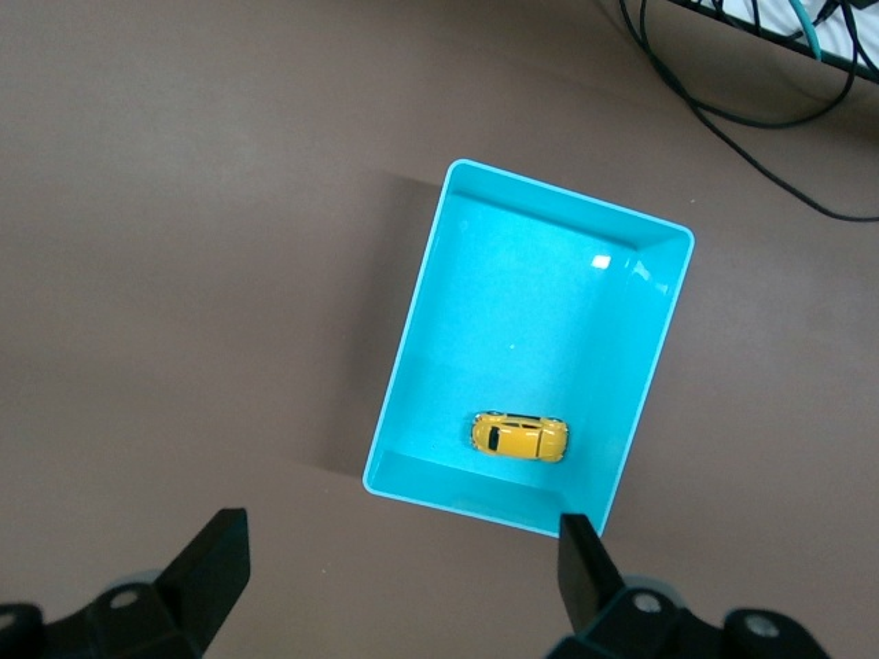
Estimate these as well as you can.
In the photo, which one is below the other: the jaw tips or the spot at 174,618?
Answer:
The spot at 174,618 appears below the jaw tips in the photo.
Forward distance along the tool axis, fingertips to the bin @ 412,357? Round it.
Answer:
Close to 42 cm.
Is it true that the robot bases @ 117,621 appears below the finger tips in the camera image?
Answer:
Yes.
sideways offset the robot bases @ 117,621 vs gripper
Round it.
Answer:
It's 5 cm left.
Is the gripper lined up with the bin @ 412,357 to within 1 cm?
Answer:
No.
